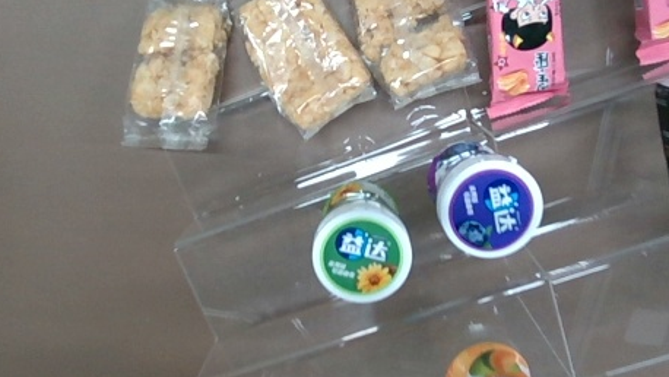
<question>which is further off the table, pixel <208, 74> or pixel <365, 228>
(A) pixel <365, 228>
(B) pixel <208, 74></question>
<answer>(A)</answer>
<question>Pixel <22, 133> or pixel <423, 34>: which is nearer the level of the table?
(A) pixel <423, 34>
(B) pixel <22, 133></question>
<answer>(B)</answer>
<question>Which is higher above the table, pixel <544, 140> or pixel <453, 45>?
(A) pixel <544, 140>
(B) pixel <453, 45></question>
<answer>(B)</answer>
